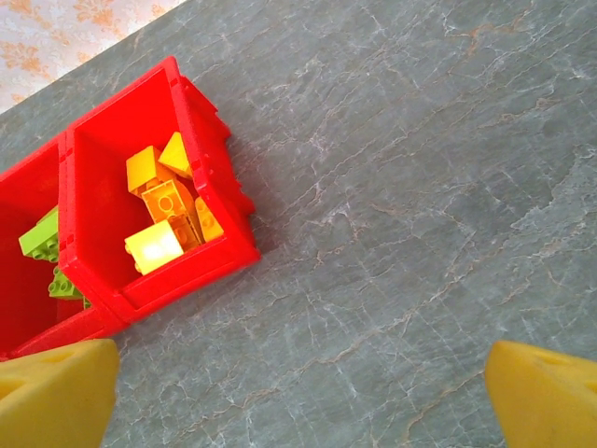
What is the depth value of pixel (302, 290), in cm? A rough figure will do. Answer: 27
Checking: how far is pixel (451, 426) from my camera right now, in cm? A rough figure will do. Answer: 20
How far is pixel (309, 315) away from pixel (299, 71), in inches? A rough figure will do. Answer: 9
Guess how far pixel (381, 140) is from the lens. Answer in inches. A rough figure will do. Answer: 11
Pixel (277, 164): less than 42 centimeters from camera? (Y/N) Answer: Y
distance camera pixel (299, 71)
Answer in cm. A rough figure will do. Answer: 35
